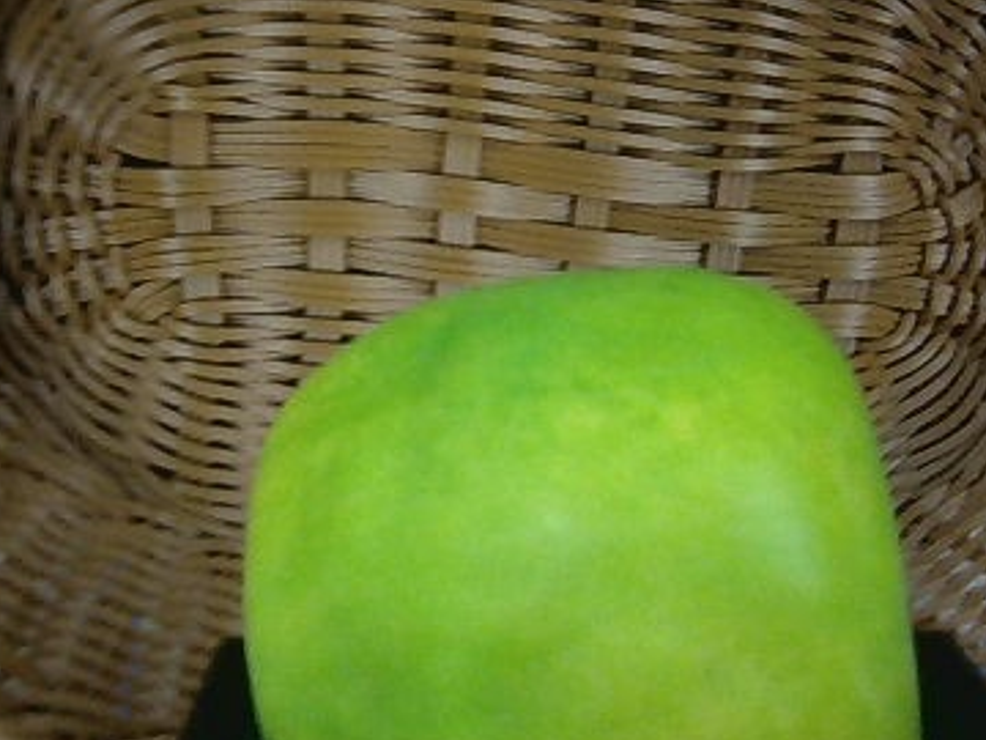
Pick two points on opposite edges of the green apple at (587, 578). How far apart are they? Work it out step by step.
Real span ≈ 8.0 cm
Endpoints: (247, 578), (902, 578)
Span in pixels = 902 − 247 = 655 px
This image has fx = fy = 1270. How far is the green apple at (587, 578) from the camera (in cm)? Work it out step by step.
Depth = focal length × real span ÷ span in pixels = 1270 × 8.0 ÷ 655 = 15.5 cm
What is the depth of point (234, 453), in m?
0.307
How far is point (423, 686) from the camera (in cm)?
14.4
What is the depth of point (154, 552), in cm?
30.0
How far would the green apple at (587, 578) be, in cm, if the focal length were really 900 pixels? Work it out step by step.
Depth = focal length × real span ÷ span in pixels = 900 × 8.0 ÷ 655 = 11.0 cm
